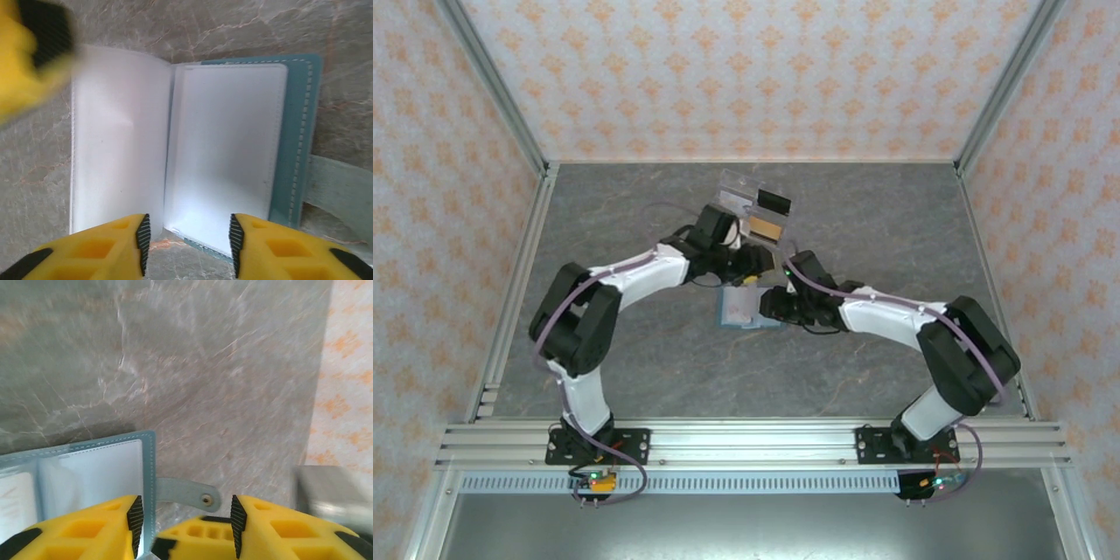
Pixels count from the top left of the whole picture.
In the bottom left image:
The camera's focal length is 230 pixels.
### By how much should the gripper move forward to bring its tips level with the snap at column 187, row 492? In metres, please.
It's 0.073 metres.

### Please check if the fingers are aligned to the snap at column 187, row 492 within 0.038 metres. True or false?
False.

